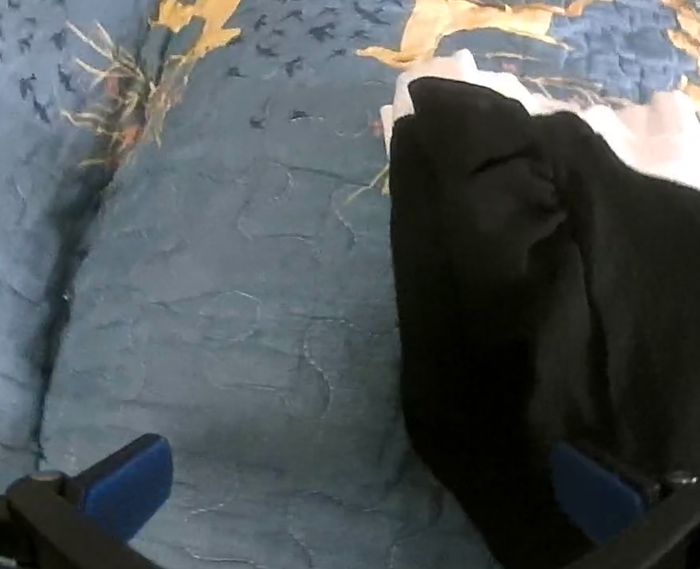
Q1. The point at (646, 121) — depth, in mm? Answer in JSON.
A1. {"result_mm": 226}

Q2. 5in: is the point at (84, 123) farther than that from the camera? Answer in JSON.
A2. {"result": true}

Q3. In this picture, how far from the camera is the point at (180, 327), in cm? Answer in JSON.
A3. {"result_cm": 21.2}

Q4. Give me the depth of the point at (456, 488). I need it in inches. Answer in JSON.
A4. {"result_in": 7.1}

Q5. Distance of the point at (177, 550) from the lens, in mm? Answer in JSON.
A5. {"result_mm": 176}

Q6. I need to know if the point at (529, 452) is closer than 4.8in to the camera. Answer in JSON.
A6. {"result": false}

